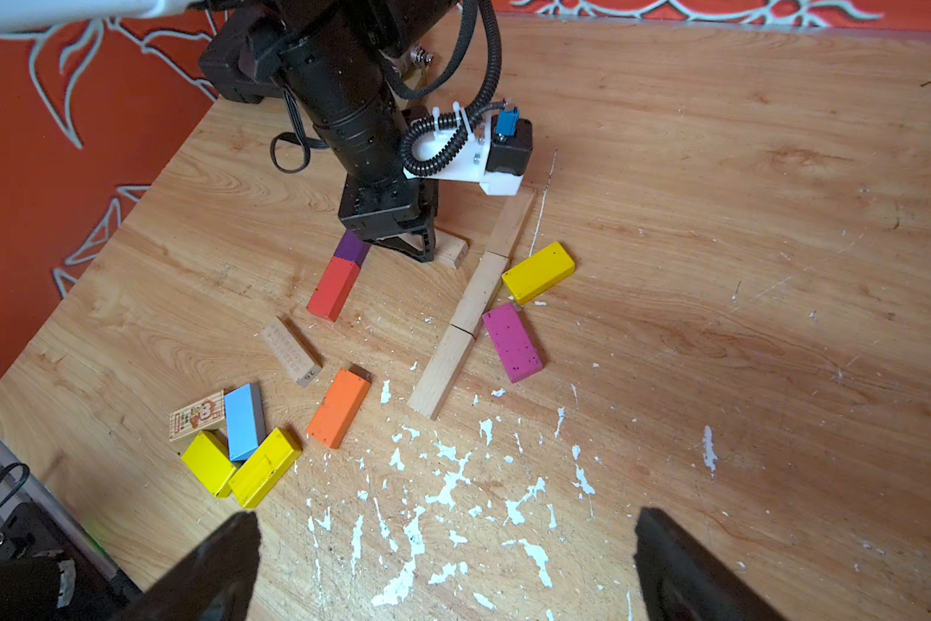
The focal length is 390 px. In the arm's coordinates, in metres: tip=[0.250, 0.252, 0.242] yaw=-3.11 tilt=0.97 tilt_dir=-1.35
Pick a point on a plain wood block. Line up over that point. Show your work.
Plain wood block: pixel (442, 370)
Spot straight below the gripper: (531, 529)
Error right in the image: about -0.063 m
Error up in the image: about 0.113 m
Image right, in the arm's axes = (cos(yaw), sin(yaw)) = (cos(-3.11), sin(-3.11)) = (-1.000, -0.032)
Image up, in the arm's axes = (-sin(yaw), cos(yaw)) = (0.032, -1.000)
Move = error right * image right + error up * image up = -0.063 * (-1.000, -0.032) + 0.113 * (0.032, -1.000) = (0.067, -0.111) m
New position = tip + move = (0.250, 0.252) + (0.067, -0.111) = (0.317, 0.141) m
Length of the move = sqrt(0.067^2 + (-0.111)^2) = 0.130 m
Already lined up (within 0.02 m)? 0.130 >= 0.02, so no
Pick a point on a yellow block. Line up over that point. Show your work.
Yellow block: pixel (548, 265)
Spot straight below the gripper: (531, 529)
Error right in the image: about 0.033 m
Error up in the image: about 0.197 m
Image right, in the arm's axes = (cos(yaw), sin(yaw)) = (cos(-3.11), sin(-3.11)) = (-1.000, -0.032)
Image up, in the arm's axes = (-sin(yaw), cos(yaw)) = (0.032, -1.000)
Move = error right * image right + error up * image up = 0.033 * (-1.000, -0.032) + 0.197 * (0.032, -1.000) = (-0.027, -0.198) m
New position = tip + move = (0.250, 0.252) + (-0.027, -0.198) = (0.223, 0.054) m
Length of the move = sqrt((-0.027)^2 + (-0.198)^2) = 0.200 m
Already lined up (within 0.02 m)? 0.200 >= 0.02, so no
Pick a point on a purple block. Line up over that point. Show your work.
Purple block: pixel (513, 343)
Spot straight below the gripper: (531, 529)
Error right in the image: about -0.002 m
Error up in the image: about 0.130 m
Image right, in the arm's axes = (cos(yaw), sin(yaw)) = (cos(-3.11), sin(-3.11)) = (-1.000, -0.032)
Image up, in the arm's axes = (-sin(yaw), cos(yaw)) = (0.032, -1.000)
Move = error right * image right + error up * image up = -0.002 * (-1.000, -0.032) + 0.130 * (0.032, -1.000) = (0.006, -0.130) m
New position = tip + move = (0.250, 0.252) + (0.006, -0.130) = (0.256, 0.122) m
Length of the move = sqrt(0.006^2 + (-0.130)^2) = 0.130 m
Already lined up (within 0.02 m)? 0.130 >= 0.02, so no
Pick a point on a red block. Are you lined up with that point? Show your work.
Red block: pixel (325, 305)
Spot straight below the gripper: (531, 529)
Error right in the image: about -0.188 m
Error up in the image: about 0.186 m
Image right, in the arm's axes = (cos(yaw), sin(yaw)) = (cos(-3.11), sin(-3.11)) = (-1.000, -0.032)
Image up, in the arm's axes = (-sin(yaw), cos(yaw)) = (0.032, -1.000)
Move = error right * image right + error up * image up = -0.188 * (-1.000, -0.032) + 0.186 * (0.032, -1.000) = (0.194, -0.180) m
New position = tip + move = (0.250, 0.252) + (0.194, -0.180) = (0.444, 0.072) m
Length of the move = sqrt(0.194^2 + (-0.180)^2) = 0.265 m
Lined up (within 0.02 m)? 0.265 >= 0.02, so no
